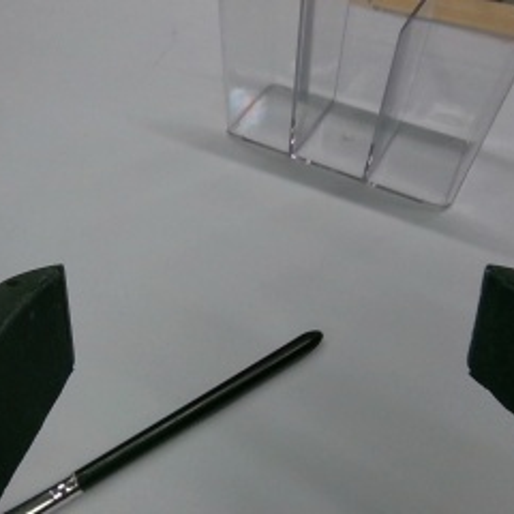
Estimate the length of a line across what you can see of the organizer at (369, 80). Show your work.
Real size ≈ 12.7 cm
Opposite edges: (228, 103), (500, 103)
Apparent size = 500 − 228 = 272 px
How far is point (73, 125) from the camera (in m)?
0.28
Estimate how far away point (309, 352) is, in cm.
18.3
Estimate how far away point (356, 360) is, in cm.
18.0
